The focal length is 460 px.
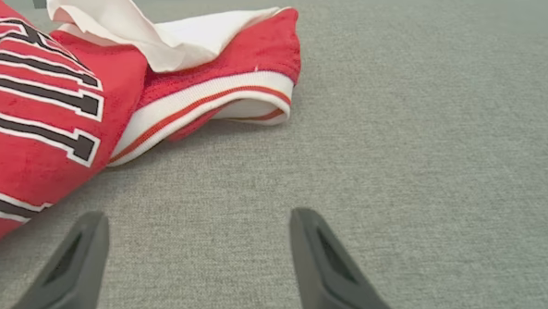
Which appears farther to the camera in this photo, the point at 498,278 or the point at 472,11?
the point at 472,11

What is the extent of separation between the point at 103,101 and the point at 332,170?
0.363ft

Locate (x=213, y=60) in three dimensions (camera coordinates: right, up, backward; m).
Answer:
(-0.031, 0.049, -0.239)

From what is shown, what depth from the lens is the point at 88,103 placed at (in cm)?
18.2

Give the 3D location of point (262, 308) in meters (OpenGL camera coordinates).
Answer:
(-0.004, -0.056, -0.167)

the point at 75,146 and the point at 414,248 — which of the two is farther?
the point at 414,248

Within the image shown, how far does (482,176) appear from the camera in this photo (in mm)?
236

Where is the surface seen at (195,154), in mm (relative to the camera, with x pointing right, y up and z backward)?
(-39, 0, -224)

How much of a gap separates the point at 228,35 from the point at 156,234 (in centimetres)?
11.8

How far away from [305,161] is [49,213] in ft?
0.401

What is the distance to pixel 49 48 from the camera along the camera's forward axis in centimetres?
19.5

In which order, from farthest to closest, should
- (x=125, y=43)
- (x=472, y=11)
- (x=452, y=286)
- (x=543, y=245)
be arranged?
(x=472, y=11) → (x=125, y=43) → (x=543, y=245) → (x=452, y=286)

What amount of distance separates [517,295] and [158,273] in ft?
0.442

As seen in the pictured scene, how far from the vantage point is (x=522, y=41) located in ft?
1.206

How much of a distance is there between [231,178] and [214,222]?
0.093 feet

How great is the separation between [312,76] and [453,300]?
0.158m

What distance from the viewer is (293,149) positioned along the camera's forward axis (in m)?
0.234

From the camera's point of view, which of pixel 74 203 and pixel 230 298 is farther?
pixel 74 203

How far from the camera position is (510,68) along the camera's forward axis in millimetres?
327

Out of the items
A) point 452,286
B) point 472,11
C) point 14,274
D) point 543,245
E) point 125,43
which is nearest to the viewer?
point 14,274

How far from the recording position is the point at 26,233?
0.574 ft

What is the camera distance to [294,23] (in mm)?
264

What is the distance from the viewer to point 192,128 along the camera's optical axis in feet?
0.731
